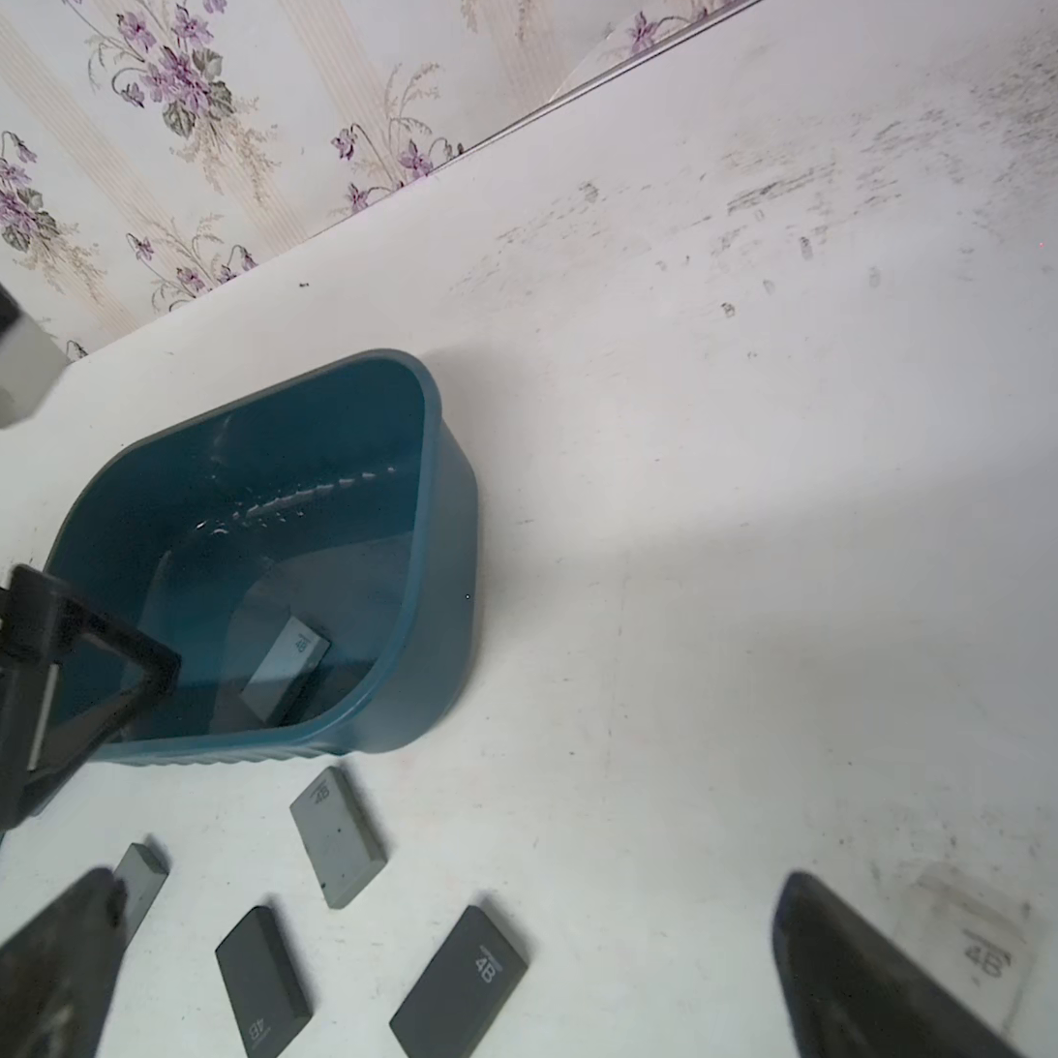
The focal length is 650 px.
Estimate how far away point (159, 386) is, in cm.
54.2
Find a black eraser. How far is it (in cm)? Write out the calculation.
Pixel: (439, 1022)
Edges: (420, 977), (490, 1023)
Apparent size = sqrt((490 - 420)^2 + (1023 - 977)^2) = 84 px
Actual size ≈ 2.6 cm
Distance = focal length * actual size / apparent size = 650 * 2.6 / 84 = 20.1 cm
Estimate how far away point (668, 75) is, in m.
0.39
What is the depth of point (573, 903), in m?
0.22
